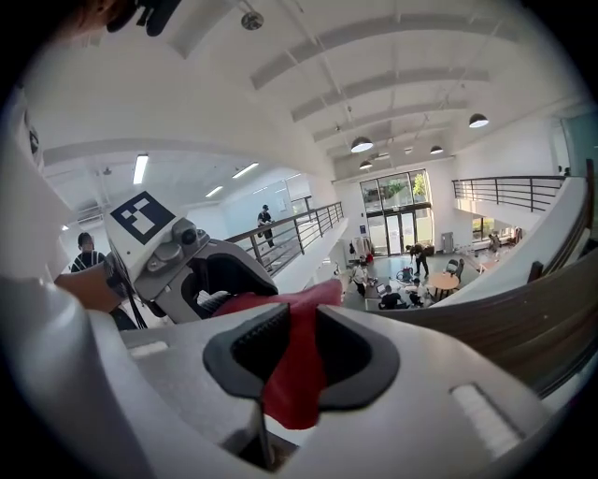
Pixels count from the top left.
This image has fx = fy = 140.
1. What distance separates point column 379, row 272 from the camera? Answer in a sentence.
I'd say 5.06 m.
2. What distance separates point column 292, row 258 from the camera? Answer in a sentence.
I'd say 2.58 m.
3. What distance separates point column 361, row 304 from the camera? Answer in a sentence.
I'd say 3.79 m.
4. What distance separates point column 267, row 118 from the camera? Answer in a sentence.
I'd say 2.07 m.
